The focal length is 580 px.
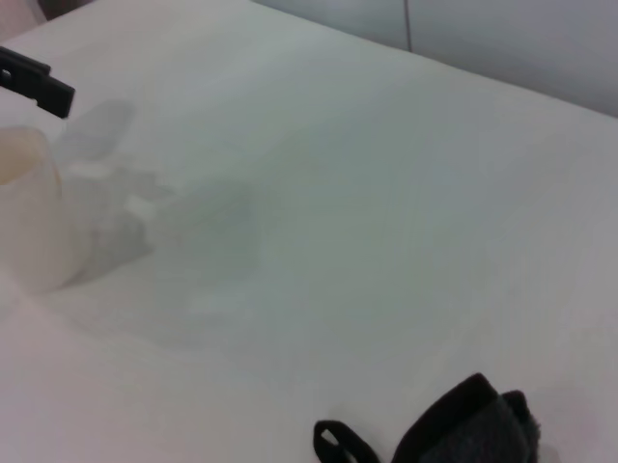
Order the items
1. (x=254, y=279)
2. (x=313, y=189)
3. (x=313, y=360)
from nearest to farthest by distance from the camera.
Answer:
1. (x=313, y=360)
2. (x=254, y=279)
3. (x=313, y=189)

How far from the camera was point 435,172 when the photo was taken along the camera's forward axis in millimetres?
386

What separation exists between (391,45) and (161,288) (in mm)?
339

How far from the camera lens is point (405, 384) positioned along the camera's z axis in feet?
0.90

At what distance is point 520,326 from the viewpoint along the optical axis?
28.7cm

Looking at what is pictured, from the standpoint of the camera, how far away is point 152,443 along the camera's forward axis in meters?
0.28

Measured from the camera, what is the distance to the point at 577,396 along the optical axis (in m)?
0.26

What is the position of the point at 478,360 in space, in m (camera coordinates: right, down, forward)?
(0.077, 0.060, 0.277)

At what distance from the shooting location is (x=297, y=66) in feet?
1.75

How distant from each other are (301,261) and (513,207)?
0.424 ft

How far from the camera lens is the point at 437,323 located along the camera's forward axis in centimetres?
29.6

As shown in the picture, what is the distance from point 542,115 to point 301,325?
234mm

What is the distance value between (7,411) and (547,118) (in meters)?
0.38

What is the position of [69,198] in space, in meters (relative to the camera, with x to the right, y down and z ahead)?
(-0.184, -0.026, 0.439)

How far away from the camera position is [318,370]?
0.29 m

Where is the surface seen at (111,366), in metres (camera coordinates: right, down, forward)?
(-0.109, 0.071, 0.314)

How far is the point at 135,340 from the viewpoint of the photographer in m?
0.32

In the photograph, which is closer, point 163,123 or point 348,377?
point 348,377

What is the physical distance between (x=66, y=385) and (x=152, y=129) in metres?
0.25

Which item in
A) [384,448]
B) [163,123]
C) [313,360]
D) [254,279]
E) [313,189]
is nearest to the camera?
[384,448]

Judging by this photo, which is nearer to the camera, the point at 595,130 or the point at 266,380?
the point at 266,380

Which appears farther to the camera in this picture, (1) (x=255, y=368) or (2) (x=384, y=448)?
(1) (x=255, y=368)

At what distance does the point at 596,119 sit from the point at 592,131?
15 mm
